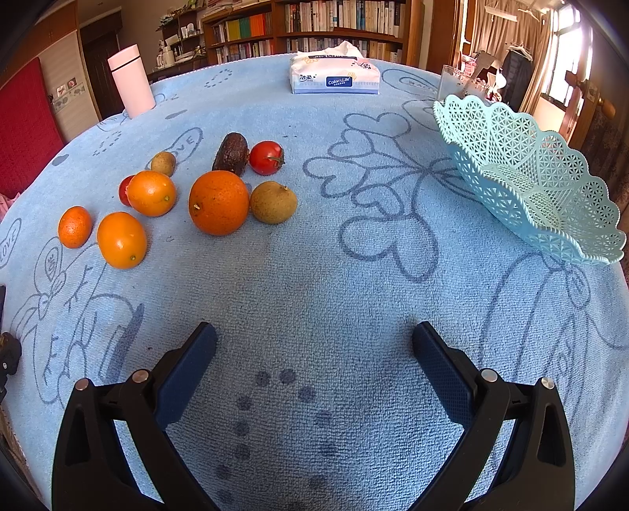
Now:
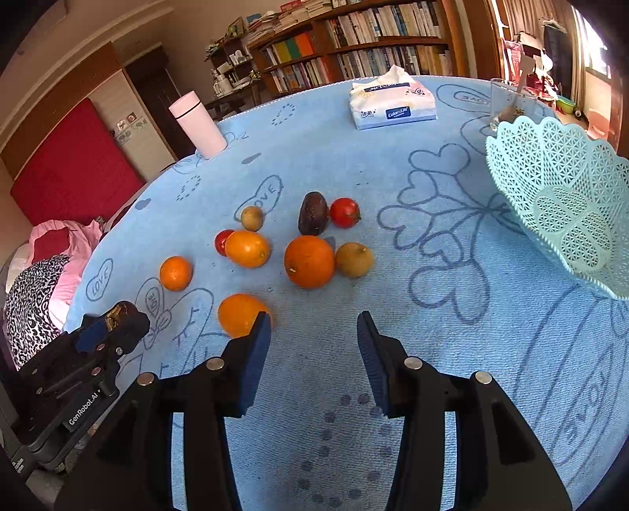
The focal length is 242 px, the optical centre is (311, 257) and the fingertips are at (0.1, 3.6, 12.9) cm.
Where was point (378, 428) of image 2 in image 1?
[313, 417]
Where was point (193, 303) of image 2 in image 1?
[87, 260]
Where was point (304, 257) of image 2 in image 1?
[212, 191]
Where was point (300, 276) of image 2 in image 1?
[206, 215]
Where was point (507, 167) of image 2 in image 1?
[452, 135]
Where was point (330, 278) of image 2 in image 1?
[242, 222]
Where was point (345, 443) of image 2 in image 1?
[270, 439]
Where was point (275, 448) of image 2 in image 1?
[178, 446]
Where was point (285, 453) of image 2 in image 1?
[192, 454]
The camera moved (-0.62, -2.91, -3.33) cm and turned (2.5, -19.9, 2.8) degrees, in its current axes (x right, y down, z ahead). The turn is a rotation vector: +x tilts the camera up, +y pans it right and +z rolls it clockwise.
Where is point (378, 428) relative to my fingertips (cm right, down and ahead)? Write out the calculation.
In image 1: (313, 417)
Lens distortion: too large to triangulate
Estimated depth: about 11.0 cm
Right of the camera: about 3.9 cm
Down from the camera: about 9.9 cm
Offset = (right, down, depth) - fingertips = (3.9, 9.9, 11.0) - (0.1, 3.6, 12.9) = (3.8, 6.3, -1.9) cm
Is that point where the fingertips would close? no
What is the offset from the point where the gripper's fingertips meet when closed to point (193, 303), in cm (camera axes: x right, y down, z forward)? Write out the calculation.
In image 1: (87, 260)
Lens distortion: too large to triangulate
Estimated depth: about 21.9 cm
Right of the camera: about -11.8 cm
Down from the camera: about 4.6 cm
Offset = (right, down, depth) - fingertips = (-11.8, 4.6, 21.9) - (0.1, 3.6, 12.9) = (-11.9, 1.0, 9.0) cm
Is that point where the fingertips would close? no
